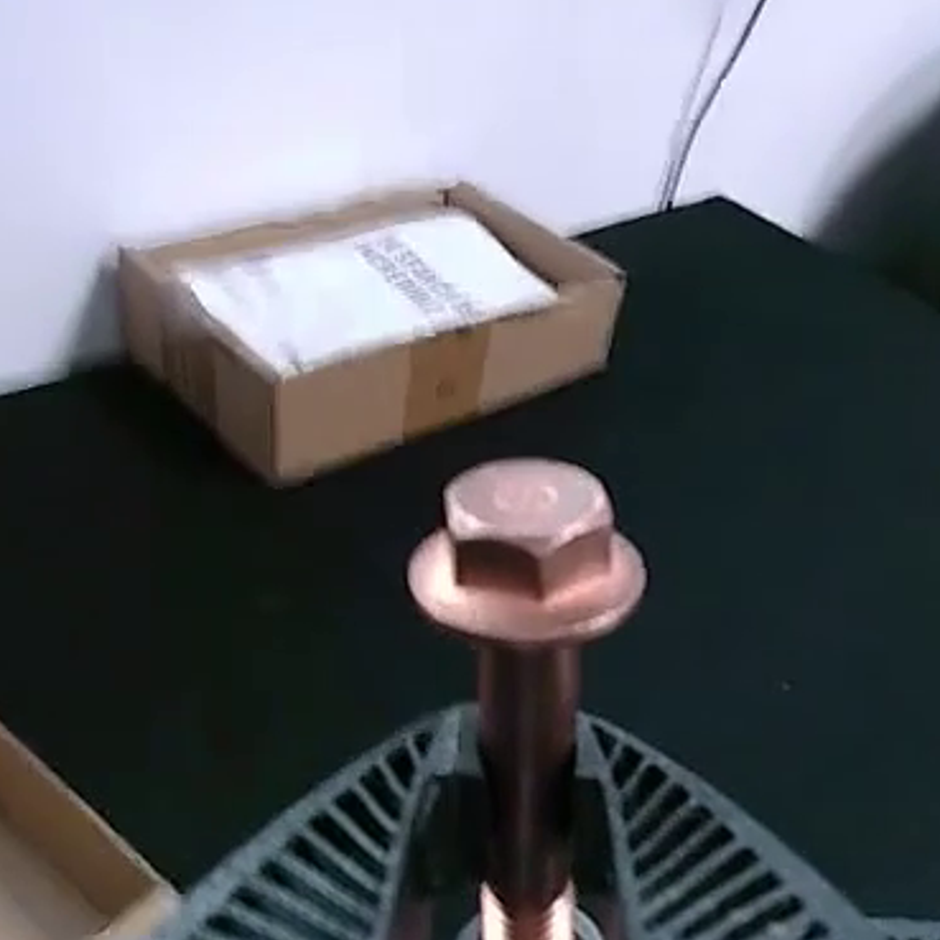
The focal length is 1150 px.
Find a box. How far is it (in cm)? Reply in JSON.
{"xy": [296, 426], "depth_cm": 41.5}
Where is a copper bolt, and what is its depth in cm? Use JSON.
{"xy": [528, 574], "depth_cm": 9.6}
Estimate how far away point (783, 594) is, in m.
0.462
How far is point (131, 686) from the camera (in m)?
0.354
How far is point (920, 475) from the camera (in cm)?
55.1
